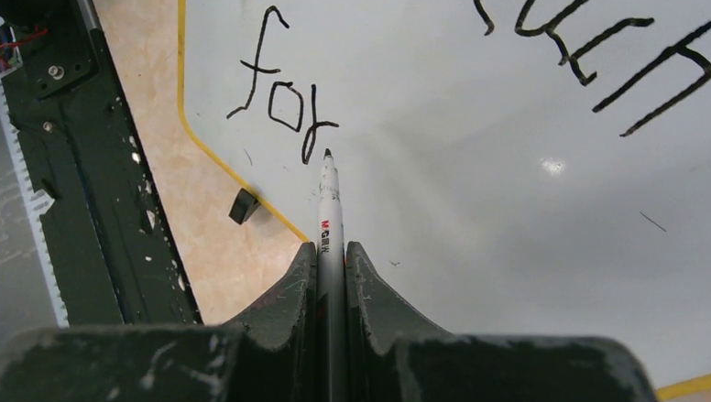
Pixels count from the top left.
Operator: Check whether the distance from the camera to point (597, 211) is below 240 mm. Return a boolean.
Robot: True
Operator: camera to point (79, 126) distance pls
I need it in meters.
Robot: That's 0.377 m.
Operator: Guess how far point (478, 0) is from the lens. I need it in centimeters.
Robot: Somewhere near 15.2 cm.
